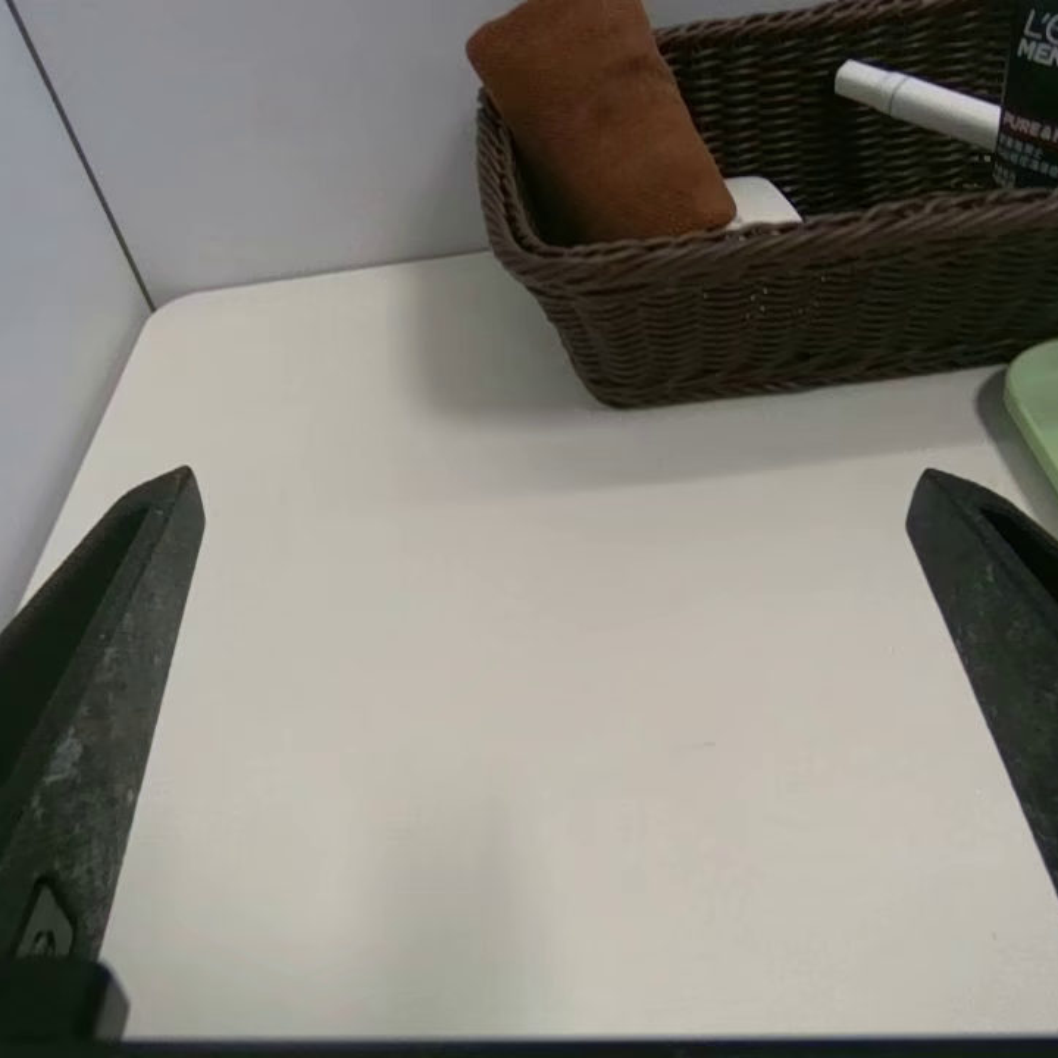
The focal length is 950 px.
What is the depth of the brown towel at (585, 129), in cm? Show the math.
Physical span: about 7.5 cm
Endpoints: (523, 156), (678, 90)
Span in pixels = sqrt((678 - 523)^2 + (156 - 90)^2) = 168 px
Distance from the camera = focal length * physical span / span in pixels = 950 * 7.5 / 168 = 42.4 cm
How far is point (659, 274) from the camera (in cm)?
33.9
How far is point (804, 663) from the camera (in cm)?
32.7
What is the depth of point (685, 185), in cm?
40.3
